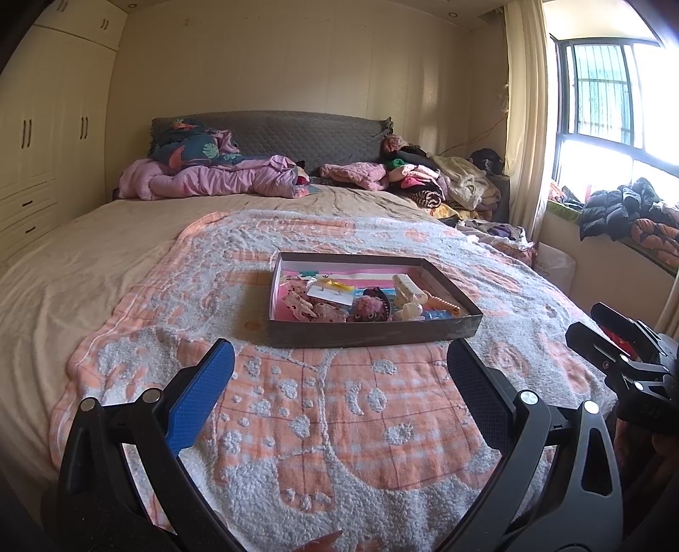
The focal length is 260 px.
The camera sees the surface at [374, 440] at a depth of 20 centimetres.
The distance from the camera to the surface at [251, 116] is 185 centimetres.
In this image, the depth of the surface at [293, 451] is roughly 19 centimetres.
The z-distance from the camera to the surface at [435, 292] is 47 centimetres.
